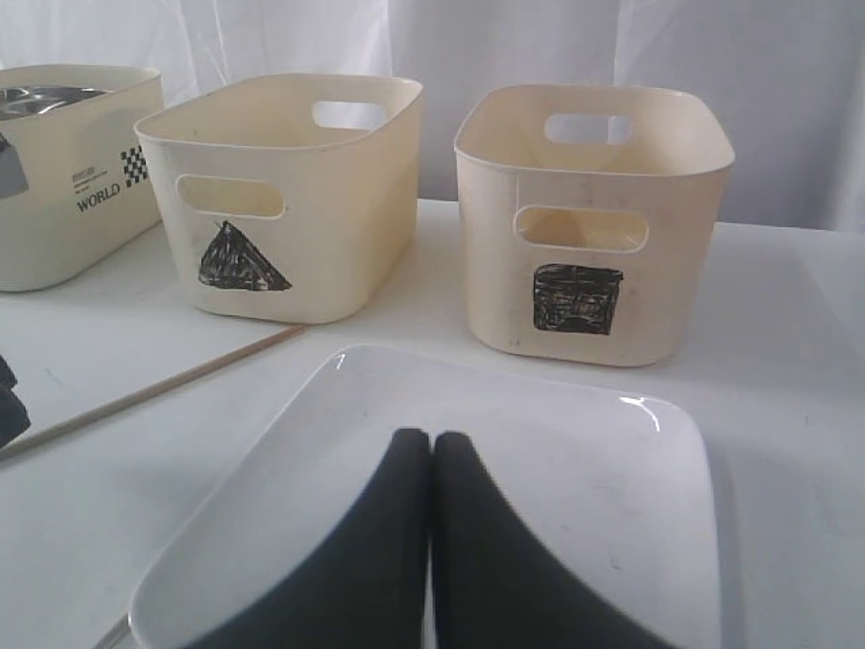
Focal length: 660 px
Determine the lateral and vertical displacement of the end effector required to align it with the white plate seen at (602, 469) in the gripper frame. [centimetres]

right: 9.6, then down: 14.3

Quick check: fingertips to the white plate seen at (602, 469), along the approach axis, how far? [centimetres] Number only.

20.8

